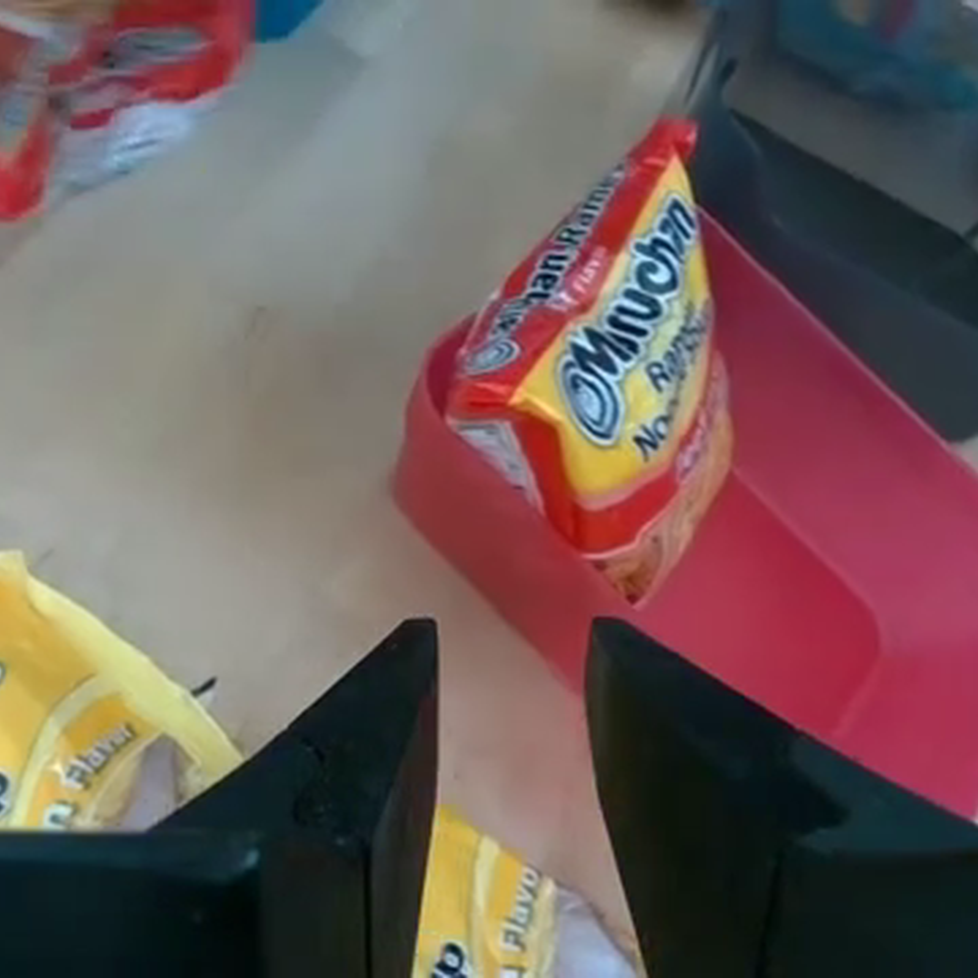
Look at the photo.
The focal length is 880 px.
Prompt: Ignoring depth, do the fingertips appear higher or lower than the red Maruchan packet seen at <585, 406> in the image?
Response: lower

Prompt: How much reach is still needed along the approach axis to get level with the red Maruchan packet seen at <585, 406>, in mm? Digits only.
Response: 104

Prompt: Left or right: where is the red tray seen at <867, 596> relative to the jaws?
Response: right

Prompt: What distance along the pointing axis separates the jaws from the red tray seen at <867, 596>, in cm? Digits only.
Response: 19.6

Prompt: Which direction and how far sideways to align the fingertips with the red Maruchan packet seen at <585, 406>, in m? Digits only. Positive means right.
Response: 0.027

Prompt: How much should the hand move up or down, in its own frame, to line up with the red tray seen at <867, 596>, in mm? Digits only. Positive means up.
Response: -89

